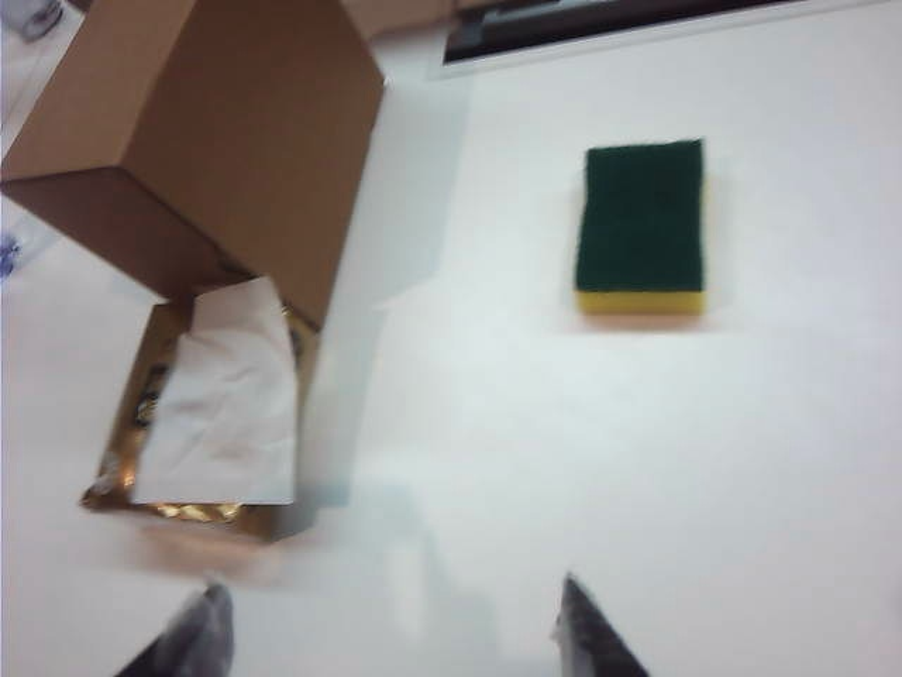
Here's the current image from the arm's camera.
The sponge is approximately 66mm in width.
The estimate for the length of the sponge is 107mm.
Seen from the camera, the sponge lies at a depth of 366mm.
